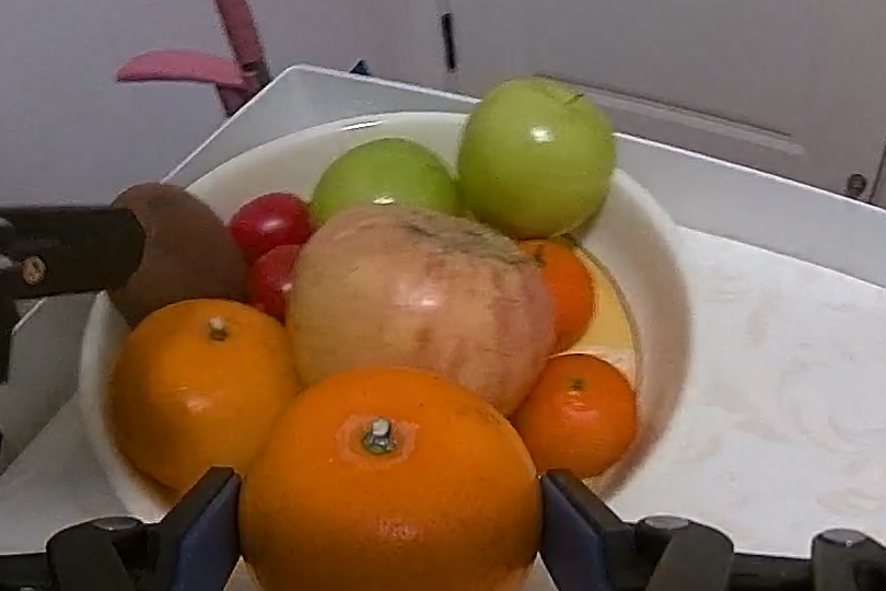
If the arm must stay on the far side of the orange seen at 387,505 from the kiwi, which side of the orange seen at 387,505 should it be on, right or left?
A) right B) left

A) right

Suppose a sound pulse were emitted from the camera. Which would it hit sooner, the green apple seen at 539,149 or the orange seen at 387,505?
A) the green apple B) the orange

B) the orange

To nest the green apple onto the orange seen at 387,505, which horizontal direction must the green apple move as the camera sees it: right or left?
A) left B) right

A) left

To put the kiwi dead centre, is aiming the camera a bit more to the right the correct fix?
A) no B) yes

A) no

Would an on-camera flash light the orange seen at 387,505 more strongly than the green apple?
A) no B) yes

B) yes

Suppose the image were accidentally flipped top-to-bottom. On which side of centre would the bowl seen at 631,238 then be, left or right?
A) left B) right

B) right

